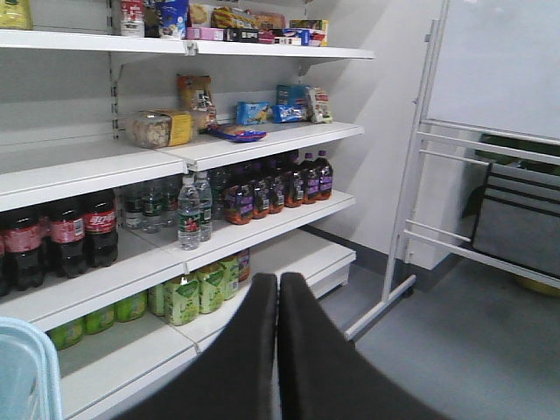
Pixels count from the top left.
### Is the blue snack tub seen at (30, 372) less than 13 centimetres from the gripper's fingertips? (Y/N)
N

